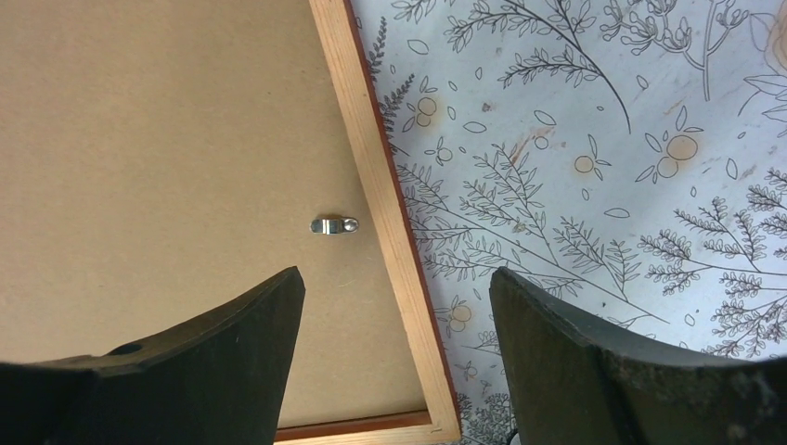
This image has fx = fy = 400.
### left or right of the gripper, the small metal clip?
left

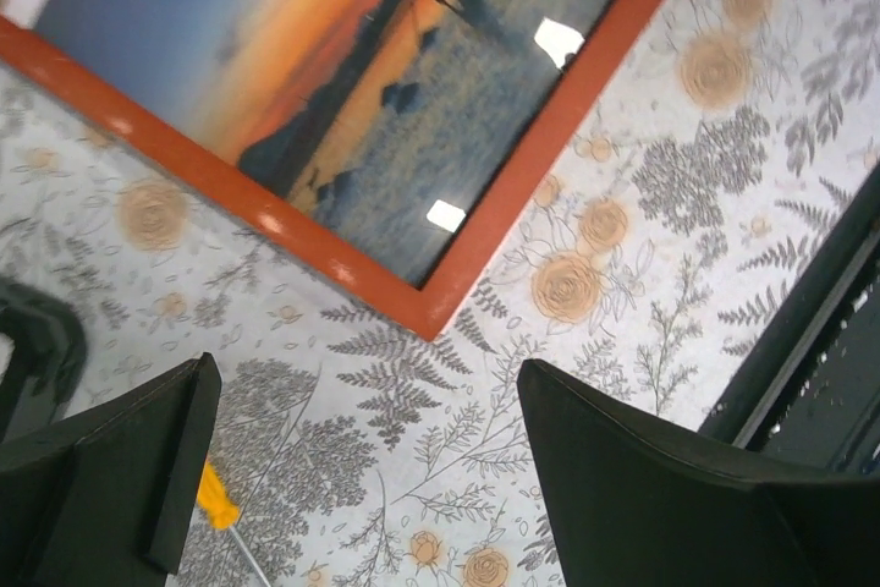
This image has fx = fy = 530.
### left or right of the gripper, the yellow-handled screwdriver?
left

